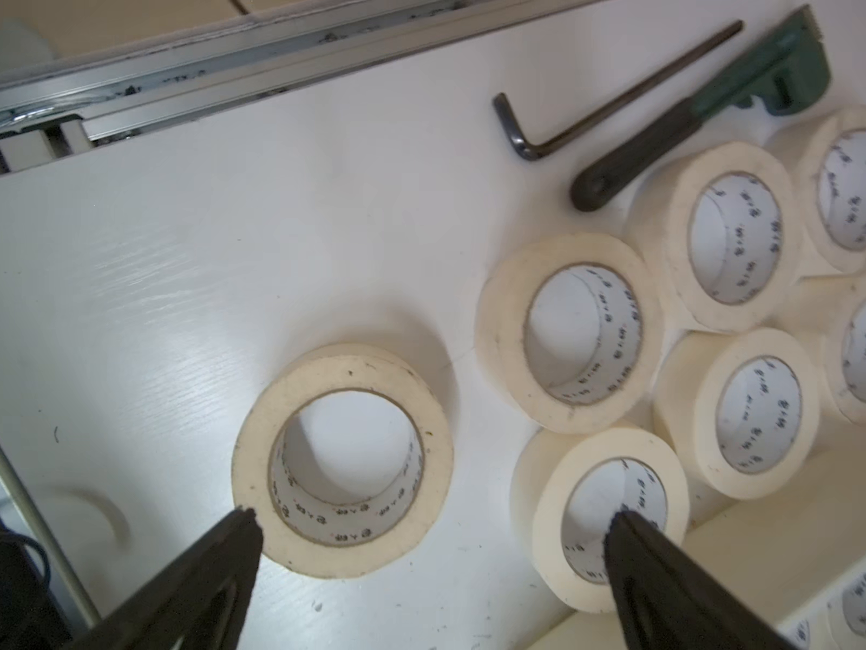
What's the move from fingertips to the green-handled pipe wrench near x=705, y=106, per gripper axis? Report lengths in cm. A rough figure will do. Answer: right: 19 cm, up: 10 cm, forward: 23 cm
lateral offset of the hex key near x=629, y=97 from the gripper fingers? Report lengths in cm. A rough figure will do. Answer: right: 13 cm
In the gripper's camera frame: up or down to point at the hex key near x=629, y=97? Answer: up
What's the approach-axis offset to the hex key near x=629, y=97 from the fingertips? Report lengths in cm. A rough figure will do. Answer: around 23 cm
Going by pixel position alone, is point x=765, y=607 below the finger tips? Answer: yes
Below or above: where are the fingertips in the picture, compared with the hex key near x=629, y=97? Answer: below
